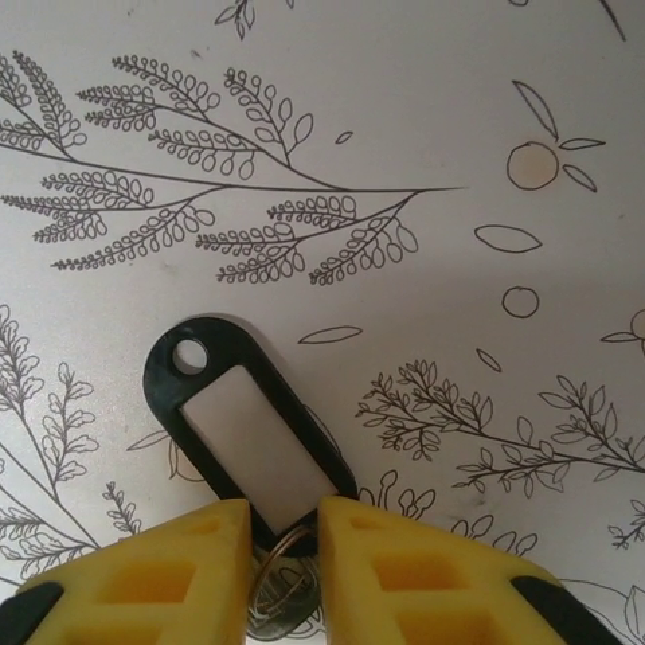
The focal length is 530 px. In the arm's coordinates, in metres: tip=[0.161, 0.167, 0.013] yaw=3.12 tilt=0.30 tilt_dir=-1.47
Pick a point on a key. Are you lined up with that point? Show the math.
Key: at (281, 613)
Going straight down, the gripper lands at: (285, 513)
Gap right in the image ≈ -0.001 m
Gap up in the image ≈ -0.022 m
Image right, in the arm's axes = (cos(yaw), sin(yaw)) = (cos(3.12), sin(3.12)) = (-1.000, 0.022)
Image up, in the arm's axes = (-sin(yaw), cos(yaw)) = (-0.022, -1.000)
Move = gap right × image right + gap up × image up = -0.001 × (-1.000, 0.022) + (-0.022) × (-0.022, -1.000) = (0.001, 0.022) m
New position = tip + move = (0.161, 0.167) + (0.001, 0.022) = (0.162, 0.189) m
Length of the move = √(0.001² + 0.022²) = 0.022 m
Lined up (within 0.02 m)? 0.022 ≥ 0.02, so no
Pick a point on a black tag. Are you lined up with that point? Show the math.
Black tag: at (247, 430)
Going straight down, the gripper lands at: (285, 513)
Gap right in the image ≈ -0.006 m
Gap up in the image ≈ 0.016 m
Image right, in the arm's axes = (cos(yaw), sin(yaw)) = (cos(3.12), sin(3.12)) = (-1.000, 0.022)
Image up, in the arm's axes = (-sin(yaw), cos(yaw)) = (-0.022, -1.000)
Move = gap right × image right + gap up × image up = -0.006 × (-1.000, 0.022) + 0.016 × (-0.022, -1.000) = (0.006, -0.016) m
New position = tip + move = (0.161, 0.167) + (0.006, -0.016) = (0.167, 0.151) m
Length of the move = √(0.006² + (-0.016)²) = 0.017 m
Lined up (within 0.02 m)? 0.017 < 0.02, so yes
